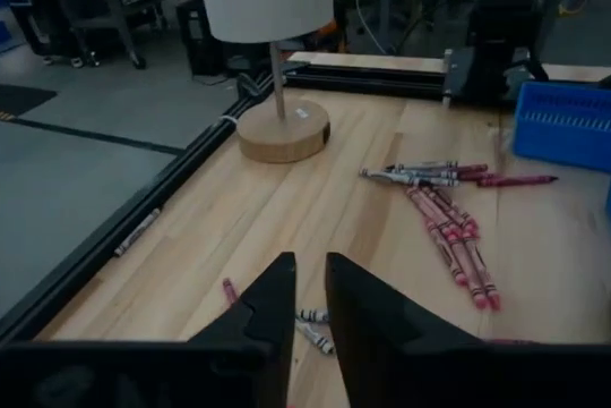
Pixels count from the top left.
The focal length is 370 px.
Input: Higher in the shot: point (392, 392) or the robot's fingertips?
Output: The robot's fingertips are higher in the shot.
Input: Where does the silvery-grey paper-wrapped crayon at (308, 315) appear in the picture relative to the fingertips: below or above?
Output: The silvery-grey paper-wrapped crayon at (308, 315) appears below the fingertips in the picture.
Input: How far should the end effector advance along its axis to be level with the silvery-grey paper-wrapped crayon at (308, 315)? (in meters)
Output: I'd say 0.179 m.
